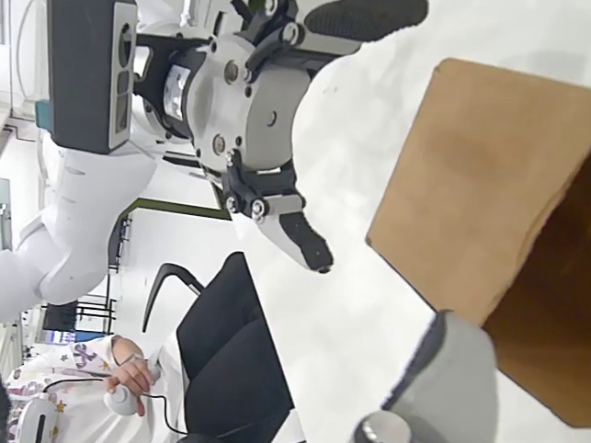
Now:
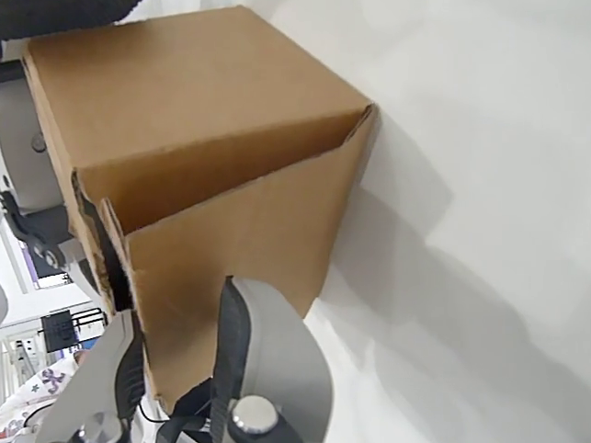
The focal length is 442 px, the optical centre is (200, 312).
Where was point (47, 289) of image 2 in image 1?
hidden
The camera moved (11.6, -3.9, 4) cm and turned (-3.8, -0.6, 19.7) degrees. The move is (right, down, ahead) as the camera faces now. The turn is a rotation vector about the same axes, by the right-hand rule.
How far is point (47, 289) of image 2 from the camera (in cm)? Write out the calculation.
Match in image 1: hidden, so can't triangulate
Depth ≈ 557.0 cm
